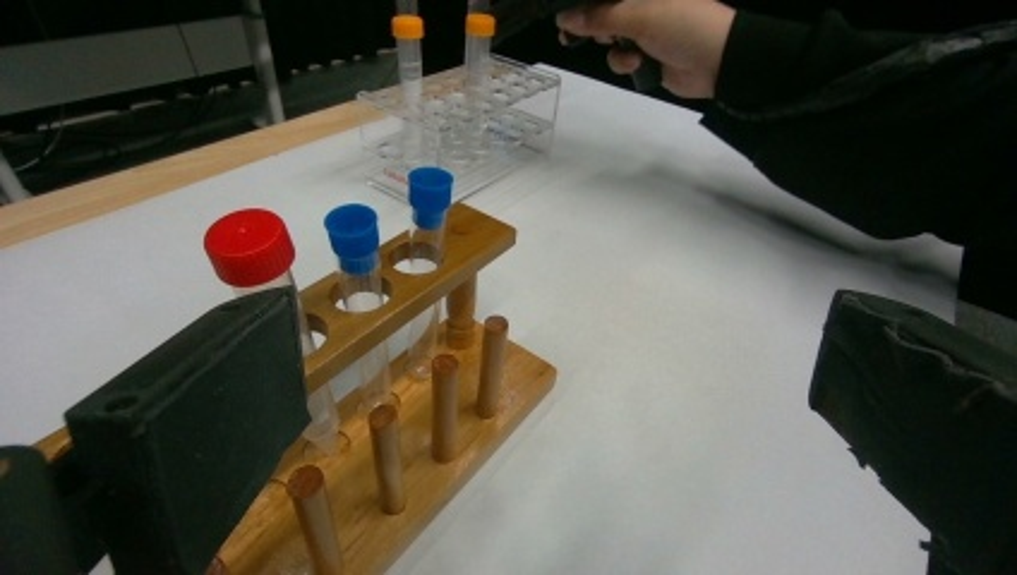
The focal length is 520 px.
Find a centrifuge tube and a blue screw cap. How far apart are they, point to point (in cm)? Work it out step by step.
Centrifuge tube: pixel (248, 245), depth ≈ 13.5 cm
Blue screw cap: pixel (428, 178), depth ≈ 19.0 cm
Offset in the image plane ≈ 4.8 cm
Depth offset = 19.0 − 13.5 = 5.5 cm
Straight-line distance = √(offset in the image plane² + depth offset²) = √(4.8² + 5.5²) = 7.3 cm
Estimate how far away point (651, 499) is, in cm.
23.0
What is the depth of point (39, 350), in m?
0.268
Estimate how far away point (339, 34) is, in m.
2.382
